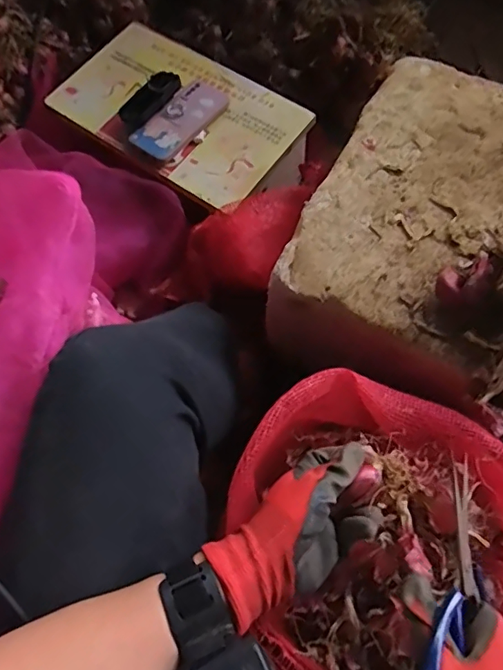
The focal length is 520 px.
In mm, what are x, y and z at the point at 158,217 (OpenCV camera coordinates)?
(-138, -175, 771)

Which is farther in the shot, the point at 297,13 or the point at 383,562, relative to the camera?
the point at 297,13

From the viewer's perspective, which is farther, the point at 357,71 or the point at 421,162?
the point at 357,71

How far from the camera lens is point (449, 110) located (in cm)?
65.8

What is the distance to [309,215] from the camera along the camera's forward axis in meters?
0.614

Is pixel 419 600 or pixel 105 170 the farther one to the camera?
pixel 105 170

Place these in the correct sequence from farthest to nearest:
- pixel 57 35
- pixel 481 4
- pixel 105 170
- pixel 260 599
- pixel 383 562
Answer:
pixel 481 4
pixel 57 35
pixel 105 170
pixel 383 562
pixel 260 599

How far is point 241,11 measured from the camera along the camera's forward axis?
1.009 metres

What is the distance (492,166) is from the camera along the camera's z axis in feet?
2.035

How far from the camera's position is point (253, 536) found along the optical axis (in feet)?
1.162

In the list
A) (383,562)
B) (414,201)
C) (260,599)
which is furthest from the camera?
(414,201)

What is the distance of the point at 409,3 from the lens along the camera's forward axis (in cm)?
97.3

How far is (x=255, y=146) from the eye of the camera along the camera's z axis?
0.812 meters

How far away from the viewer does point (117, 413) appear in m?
0.379

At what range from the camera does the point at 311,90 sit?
3.253 ft

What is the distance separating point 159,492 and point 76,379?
0.332ft

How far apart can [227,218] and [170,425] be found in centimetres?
39.5

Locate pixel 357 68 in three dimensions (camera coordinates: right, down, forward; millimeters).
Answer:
(198, -498, 969)

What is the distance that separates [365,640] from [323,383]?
8.87 inches

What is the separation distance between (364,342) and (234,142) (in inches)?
16.64

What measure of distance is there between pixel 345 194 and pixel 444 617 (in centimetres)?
44.7

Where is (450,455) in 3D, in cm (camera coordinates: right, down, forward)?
(18.7, 11.3, 48.9)

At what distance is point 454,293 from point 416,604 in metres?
0.305
